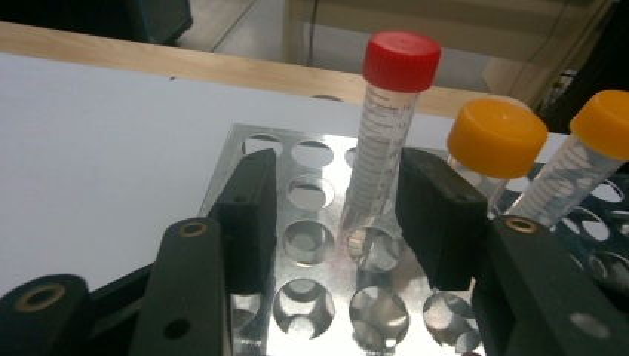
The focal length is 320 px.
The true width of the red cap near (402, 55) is 0.02 meters.
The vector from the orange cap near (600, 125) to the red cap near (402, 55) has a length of 0.06 meters.
